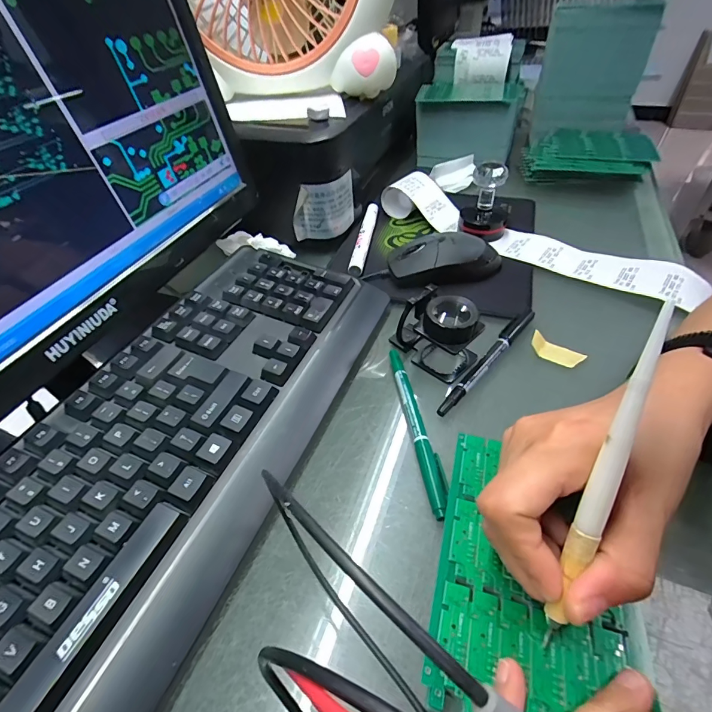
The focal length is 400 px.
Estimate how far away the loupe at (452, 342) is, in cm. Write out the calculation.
Opposite edges: (397, 322), (477, 358)
Physical size across the line of sight ~ 6.9 cm
Size in the image = sqrt((477 - 397)**2 + (358 - 322)**2) = 88 px
Depth = focal length * physical size / size in the image = 400 * 6.9 / 88 = 31.4 cm
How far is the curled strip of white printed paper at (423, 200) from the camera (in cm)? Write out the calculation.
Opposite edges: (382, 192), (459, 216)
Physical size across the line of sight ~ 9.9 cm
Size in the image = sqrt((459 - 382)**2 + (216 - 192)**2) = 81 px
Depth = focal length * physical size / size in the image = 400 * 9.9 / 81 = 48.9 cm
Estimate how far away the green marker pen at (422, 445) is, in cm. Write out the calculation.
Opposite edges: (395, 349), (443, 518)
Physical size across the line of sight ~ 12.4 cm
Size in the image = sqrt((443 - 395)**2 + (518 - 349)**2) = 176 px
Depth = focal length * physical size / size in the image = 400 * 12.4 / 176 = 28.2 cm
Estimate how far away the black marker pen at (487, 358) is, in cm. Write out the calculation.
Opposite edges: (531, 310), (436, 414)
Physical size across the line of sight ~ 11.3 cm
Size in the image = sqrt((531 - 436)**2 + (414 - 310)**2) = 141 px
Depth = focal length * physical size / size in the image = 400 * 11.3 / 141 = 32.1 cm
